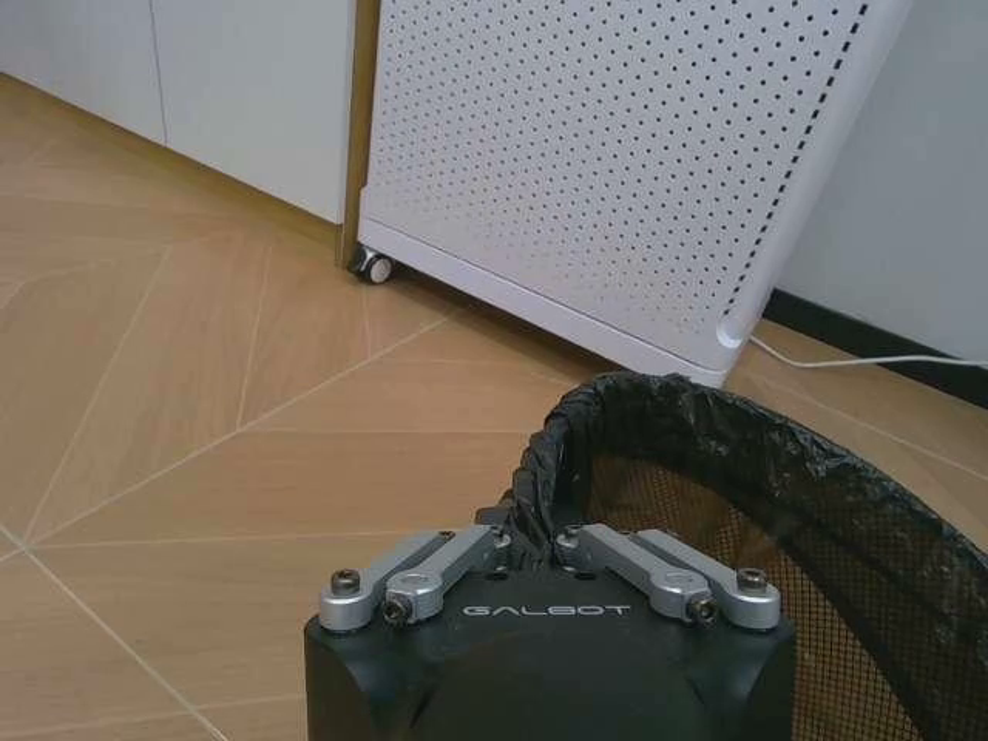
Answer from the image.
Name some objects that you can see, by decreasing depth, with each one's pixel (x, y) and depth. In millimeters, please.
1. white cabinet: [96, 56], 1034 mm
2. white cabinet: [257, 93], 880 mm
3. white perforated metal pegboard: [630, 167], 654 mm

